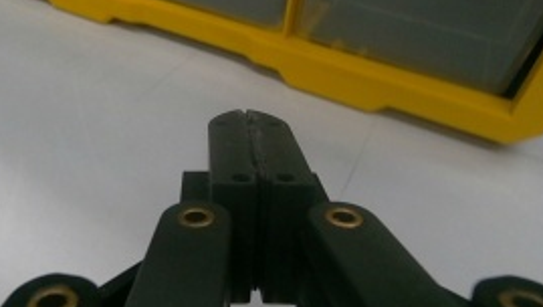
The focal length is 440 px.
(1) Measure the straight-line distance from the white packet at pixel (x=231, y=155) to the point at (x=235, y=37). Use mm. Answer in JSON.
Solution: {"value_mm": null}
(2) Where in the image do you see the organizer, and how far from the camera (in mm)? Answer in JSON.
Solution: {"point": [307, 7], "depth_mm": 238}
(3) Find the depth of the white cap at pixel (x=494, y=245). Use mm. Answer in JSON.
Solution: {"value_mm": null}
